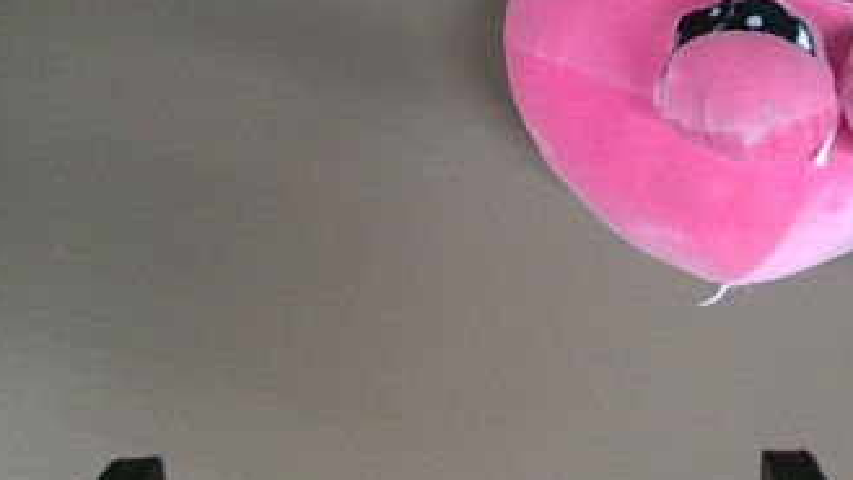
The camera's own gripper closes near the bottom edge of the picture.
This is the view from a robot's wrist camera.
> Please estimate the fingertips' distance from the toy @ 742,71.
Options: 218 mm | 151 mm | 314 mm | 104 mm
151 mm
